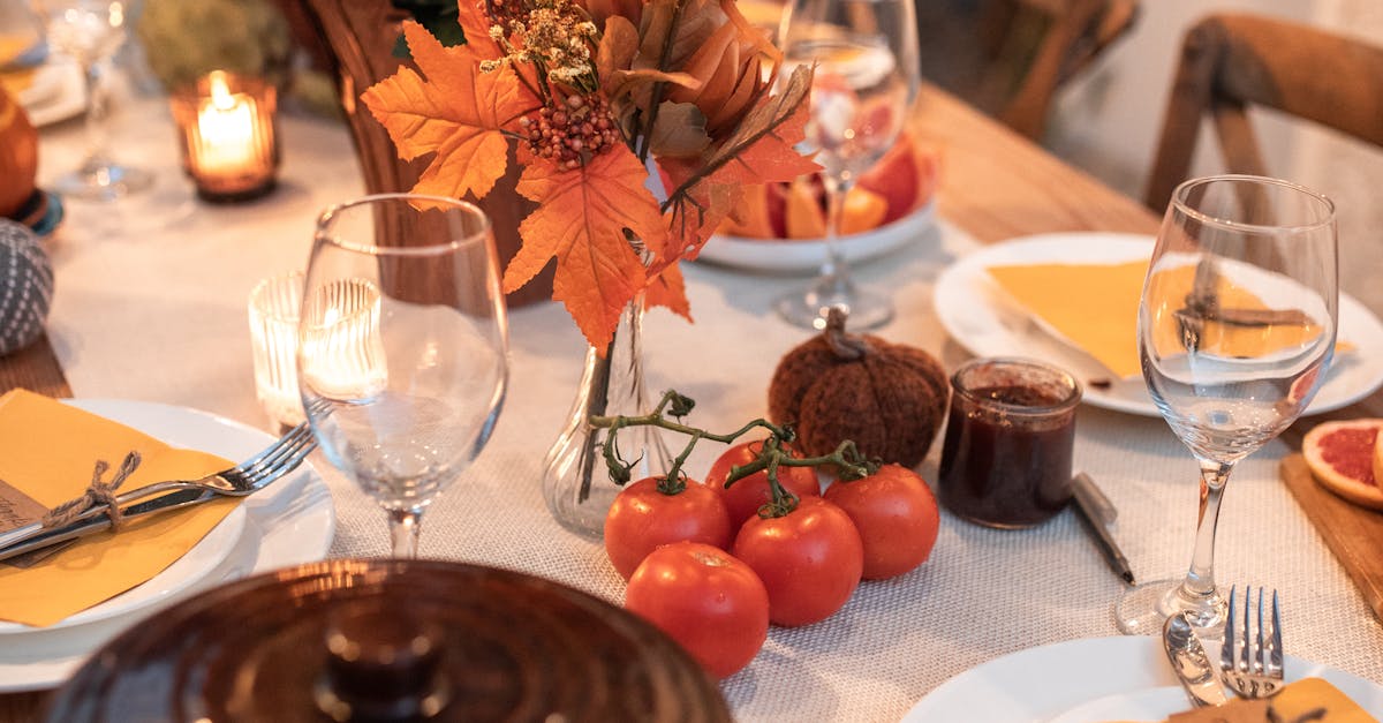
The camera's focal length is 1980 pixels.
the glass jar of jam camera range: 91.3 cm
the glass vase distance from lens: 92.1 cm
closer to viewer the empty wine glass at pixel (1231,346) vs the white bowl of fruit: the empty wine glass
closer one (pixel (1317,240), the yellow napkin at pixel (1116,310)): pixel (1317,240)
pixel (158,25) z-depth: 138.3 cm
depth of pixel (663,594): 80.7 cm
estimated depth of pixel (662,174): 86.4 cm
